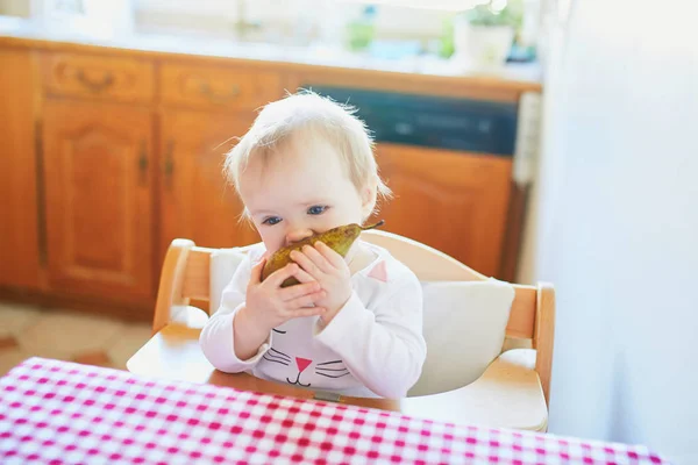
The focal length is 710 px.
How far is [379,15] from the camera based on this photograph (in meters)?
2.73

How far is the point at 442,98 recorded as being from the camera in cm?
209

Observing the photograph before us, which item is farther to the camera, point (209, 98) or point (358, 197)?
point (209, 98)

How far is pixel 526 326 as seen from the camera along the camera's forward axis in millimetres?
1029

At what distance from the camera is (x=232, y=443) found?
1.88 feet

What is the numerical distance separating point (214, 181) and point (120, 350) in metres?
0.65

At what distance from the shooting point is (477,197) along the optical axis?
2148mm

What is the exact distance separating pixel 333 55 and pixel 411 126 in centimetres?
45

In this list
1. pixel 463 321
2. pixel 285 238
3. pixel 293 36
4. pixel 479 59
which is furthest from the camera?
pixel 293 36

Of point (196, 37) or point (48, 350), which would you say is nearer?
point (48, 350)

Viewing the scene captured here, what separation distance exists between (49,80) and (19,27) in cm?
30

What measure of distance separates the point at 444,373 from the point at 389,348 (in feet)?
0.80

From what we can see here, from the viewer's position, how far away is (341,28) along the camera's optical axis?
2736 millimetres

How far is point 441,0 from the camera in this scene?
8.86ft

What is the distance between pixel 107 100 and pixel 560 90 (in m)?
1.40

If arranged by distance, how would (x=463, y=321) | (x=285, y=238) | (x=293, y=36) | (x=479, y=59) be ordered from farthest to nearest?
(x=293, y=36) > (x=479, y=59) > (x=463, y=321) > (x=285, y=238)

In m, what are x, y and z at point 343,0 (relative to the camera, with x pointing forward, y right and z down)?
(2.75, -0.02, -0.89)

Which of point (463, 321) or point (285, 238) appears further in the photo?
point (463, 321)

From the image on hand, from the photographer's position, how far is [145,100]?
7.41 ft

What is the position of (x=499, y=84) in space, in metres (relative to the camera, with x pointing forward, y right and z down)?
(2.03, 0.43, -0.42)

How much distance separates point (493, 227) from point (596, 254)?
40.1 inches

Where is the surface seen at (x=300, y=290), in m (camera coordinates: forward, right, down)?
(0.78, -0.05, 0.06)

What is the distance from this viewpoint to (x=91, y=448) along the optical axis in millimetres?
553
